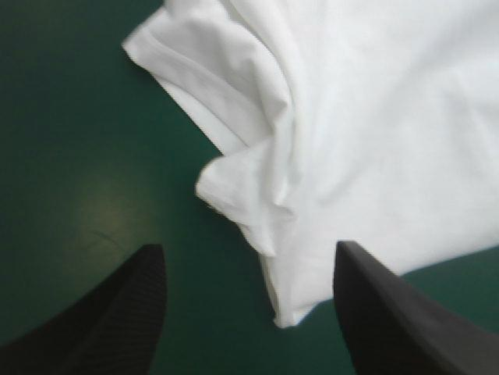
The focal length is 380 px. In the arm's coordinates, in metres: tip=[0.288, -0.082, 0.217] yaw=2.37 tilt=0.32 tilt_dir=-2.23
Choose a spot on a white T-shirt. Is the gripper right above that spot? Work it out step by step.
White T-shirt: pixel (348, 112)
Going straight down, the gripper lands at: (256, 206)
Offset right in the image ~ 0.059 m
Offset up in the image ~ 0.058 m
Image right, in the arm's axes = (cos(yaw), sin(yaw)) = (cos(2.37), sin(2.37)) = (-0.717, 0.697)
Image up, in the arm's axes = (-sin(yaw), cos(yaw)) = (-0.697, -0.717)
Move = offset right * image right + offset up * image up = 0.059 * (-0.717, 0.697) + 0.058 * (-0.697, -0.717) = (-0.083, 0.000) m
Goal = tip + move = (0.288, -0.082) + (-0.083, 0.000) = (0.205, -0.082) m
Distance to move = sqrt((-0.083)**2 + 0.000**2) = 0.083 m
Lined up (within 0.02 m)? 0.083 >= 0.02, so no
